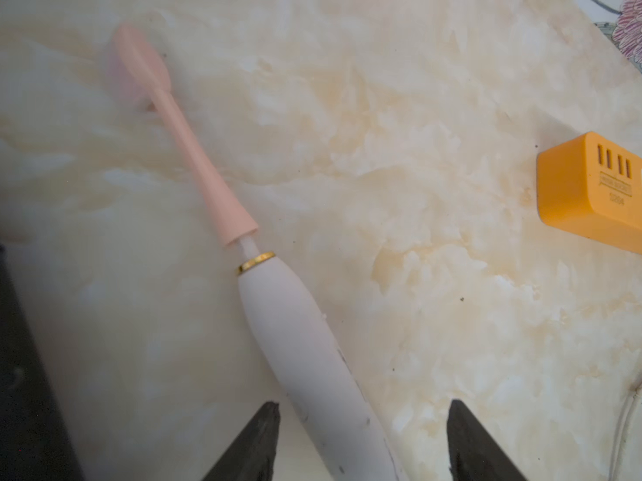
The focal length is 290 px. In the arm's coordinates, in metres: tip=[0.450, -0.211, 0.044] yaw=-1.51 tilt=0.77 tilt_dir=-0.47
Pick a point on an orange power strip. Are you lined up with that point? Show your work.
Orange power strip: pixel (608, 197)
Where the gripper would land if lowered vertically: (359, 414)
Error right in the image ≈ 0.159 m
Error up in the image ≈ 0.094 m
Image right, in the arm's axes = (cos(yaw), sin(yaw)) = (cos(-1.51), sin(-1.51)) = (0.061, -0.998)
Image up, in the arm's axes = (-sin(yaw), cos(yaw)) = (0.998, 0.061)
Move = error right * image right + error up * image up = 0.159 * (0.061, -0.998) + 0.094 * (0.998, 0.061) = (0.104, -0.153) m
New position = tip + move = (0.450, -0.211) + (0.104, -0.153) = (0.554, -0.364) m
Distance to move = sqrt(0.104^2 + (-0.153)^2) = 0.185 m
Lined up (within 0.02 m)? 0.185 >= 0.02, so no
